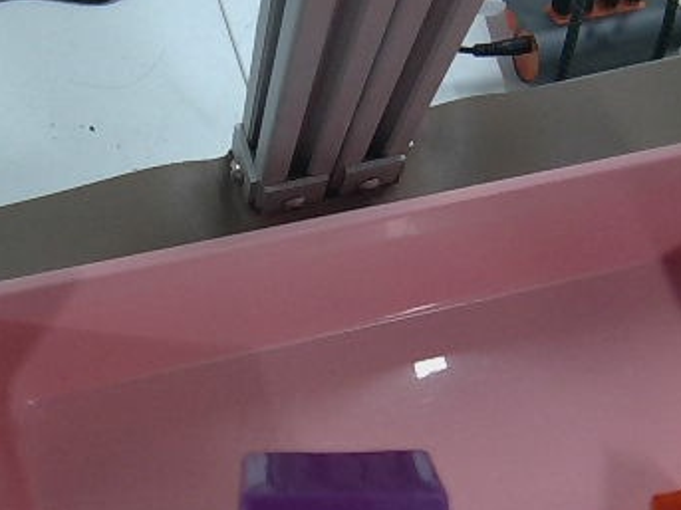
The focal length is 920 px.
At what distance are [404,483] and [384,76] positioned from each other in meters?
0.205

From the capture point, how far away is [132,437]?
337 mm

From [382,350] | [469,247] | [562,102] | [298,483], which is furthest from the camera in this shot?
[562,102]

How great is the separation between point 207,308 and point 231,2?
29.1 cm

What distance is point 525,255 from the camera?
0.349 meters

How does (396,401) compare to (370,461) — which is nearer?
(370,461)

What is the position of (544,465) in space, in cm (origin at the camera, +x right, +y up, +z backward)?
(8.0, -8.2, -36.1)

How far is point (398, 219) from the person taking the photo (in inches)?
11.15

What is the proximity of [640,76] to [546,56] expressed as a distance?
0.099m

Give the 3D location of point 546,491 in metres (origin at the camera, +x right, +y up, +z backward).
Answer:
(0.080, -0.092, -0.358)

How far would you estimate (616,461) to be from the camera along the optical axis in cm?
36.8

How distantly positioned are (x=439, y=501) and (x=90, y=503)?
234 mm

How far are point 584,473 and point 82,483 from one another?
0.635 feet

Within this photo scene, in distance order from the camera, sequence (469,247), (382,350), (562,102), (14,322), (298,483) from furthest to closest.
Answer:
(562,102) > (382,350) > (469,247) > (14,322) > (298,483)

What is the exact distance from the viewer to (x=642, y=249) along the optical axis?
15.20 inches

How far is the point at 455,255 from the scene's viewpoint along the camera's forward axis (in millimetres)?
326

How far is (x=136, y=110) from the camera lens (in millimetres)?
509

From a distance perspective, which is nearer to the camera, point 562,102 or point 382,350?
point 382,350

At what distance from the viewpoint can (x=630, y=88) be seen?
43.6cm

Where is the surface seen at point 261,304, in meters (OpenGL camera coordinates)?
(-0.027, -0.017, -0.315)

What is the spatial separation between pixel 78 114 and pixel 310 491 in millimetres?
418

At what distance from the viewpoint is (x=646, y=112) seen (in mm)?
432

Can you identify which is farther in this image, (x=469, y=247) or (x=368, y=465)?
(x=469, y=247)
